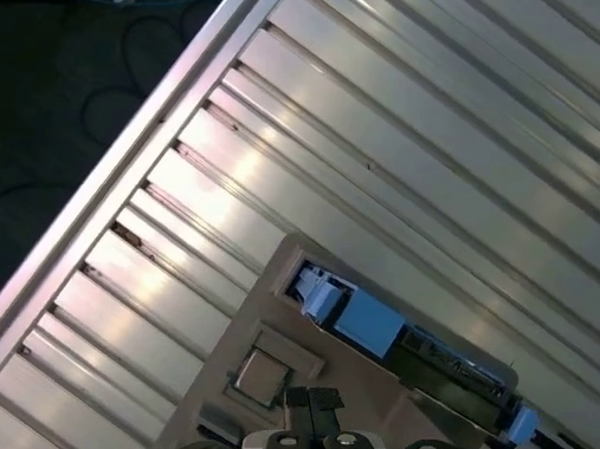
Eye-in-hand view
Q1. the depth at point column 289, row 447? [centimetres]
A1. 11.0

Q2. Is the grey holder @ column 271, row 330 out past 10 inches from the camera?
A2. yes

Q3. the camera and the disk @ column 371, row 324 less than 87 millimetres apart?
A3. no

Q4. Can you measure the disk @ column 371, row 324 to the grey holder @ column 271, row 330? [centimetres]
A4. 14.9

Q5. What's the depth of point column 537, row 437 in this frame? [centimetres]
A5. 35.6

